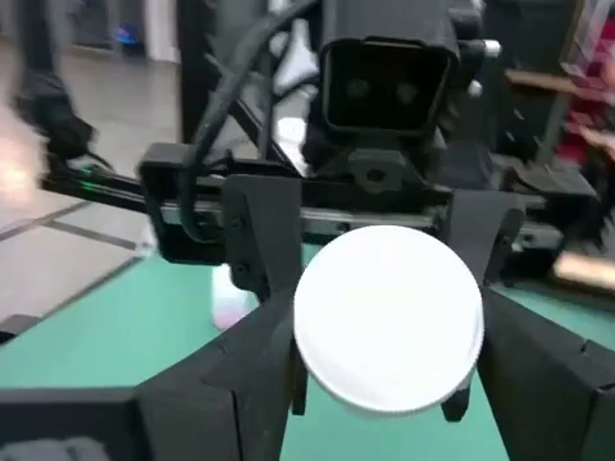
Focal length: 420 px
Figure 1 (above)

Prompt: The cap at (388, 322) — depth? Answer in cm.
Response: 9.3

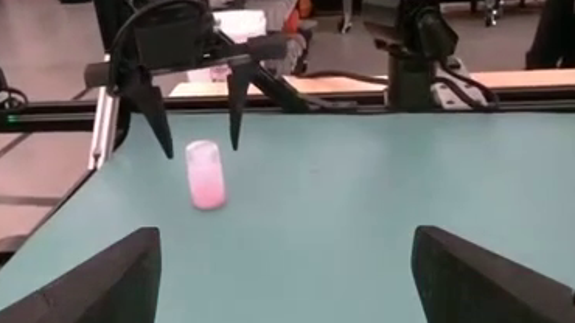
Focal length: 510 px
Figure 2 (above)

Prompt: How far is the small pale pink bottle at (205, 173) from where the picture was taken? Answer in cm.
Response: 46.6

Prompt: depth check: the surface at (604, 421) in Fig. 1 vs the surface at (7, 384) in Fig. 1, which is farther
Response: surface at (7, 384) in Fig. 1

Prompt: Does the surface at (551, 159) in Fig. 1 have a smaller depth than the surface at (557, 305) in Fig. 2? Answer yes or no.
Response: no

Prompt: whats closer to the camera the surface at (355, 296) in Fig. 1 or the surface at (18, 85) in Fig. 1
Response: surface at (355, 296) in Fig. 1

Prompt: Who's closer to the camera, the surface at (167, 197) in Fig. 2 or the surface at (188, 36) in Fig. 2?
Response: surface at (188, 36) in Fig. 2

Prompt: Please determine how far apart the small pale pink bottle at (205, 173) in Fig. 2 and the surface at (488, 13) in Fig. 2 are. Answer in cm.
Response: 382.0

